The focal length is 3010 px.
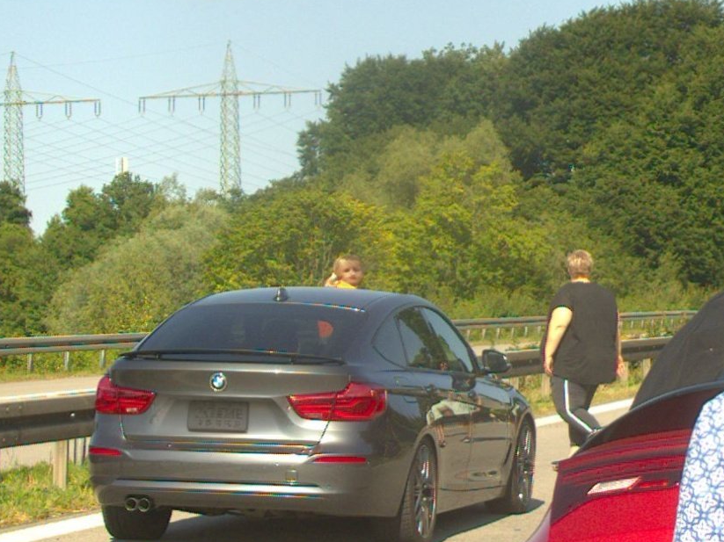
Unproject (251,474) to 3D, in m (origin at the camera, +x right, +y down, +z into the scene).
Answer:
(-0.59, 1.08, 16.00)

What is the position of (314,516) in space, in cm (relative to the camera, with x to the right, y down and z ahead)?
(-27, 137, 1693)

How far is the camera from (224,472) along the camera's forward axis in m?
16.1

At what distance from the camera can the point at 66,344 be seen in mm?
57228

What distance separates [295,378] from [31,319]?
48.3 meters

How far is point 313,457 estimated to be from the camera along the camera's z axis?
16.3m

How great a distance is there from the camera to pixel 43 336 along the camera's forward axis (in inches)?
2211

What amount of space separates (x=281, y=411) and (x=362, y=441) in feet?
1.55

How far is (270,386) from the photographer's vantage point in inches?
637

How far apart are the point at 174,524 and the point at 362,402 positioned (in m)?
1.22

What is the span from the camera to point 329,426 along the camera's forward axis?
1610 centimetres

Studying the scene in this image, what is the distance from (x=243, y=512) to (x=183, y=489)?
2.71 feet

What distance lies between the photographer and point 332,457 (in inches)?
634

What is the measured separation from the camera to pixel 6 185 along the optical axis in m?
73.9

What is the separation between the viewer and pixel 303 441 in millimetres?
16098

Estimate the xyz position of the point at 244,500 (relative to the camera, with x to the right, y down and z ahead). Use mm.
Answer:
(-632, 1219, 16126)
